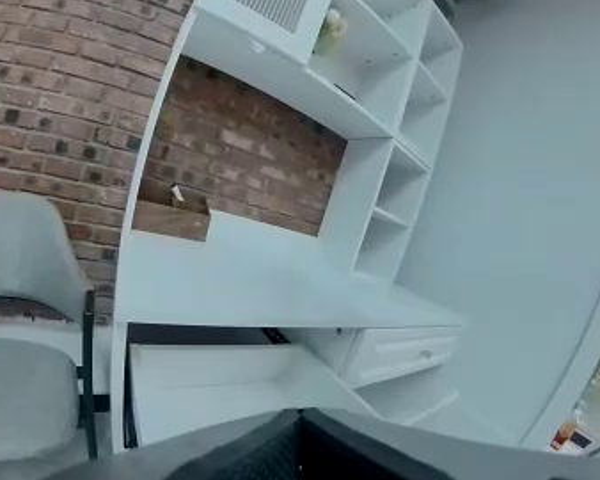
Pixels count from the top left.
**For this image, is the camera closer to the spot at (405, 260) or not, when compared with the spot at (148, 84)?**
no

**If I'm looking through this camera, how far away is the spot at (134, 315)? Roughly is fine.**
24 cm

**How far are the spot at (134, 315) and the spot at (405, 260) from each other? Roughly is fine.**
111 cm

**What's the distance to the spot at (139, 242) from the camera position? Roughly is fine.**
49 cm

